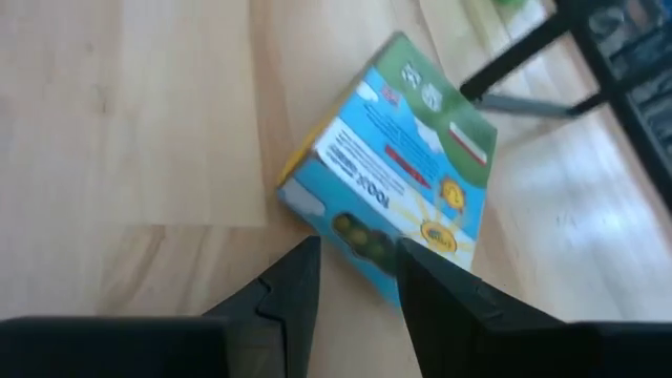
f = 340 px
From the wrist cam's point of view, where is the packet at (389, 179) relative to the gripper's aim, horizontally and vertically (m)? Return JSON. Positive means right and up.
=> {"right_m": 0.007, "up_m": 0.022}
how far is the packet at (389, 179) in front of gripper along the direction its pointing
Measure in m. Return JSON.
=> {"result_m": 0.005}
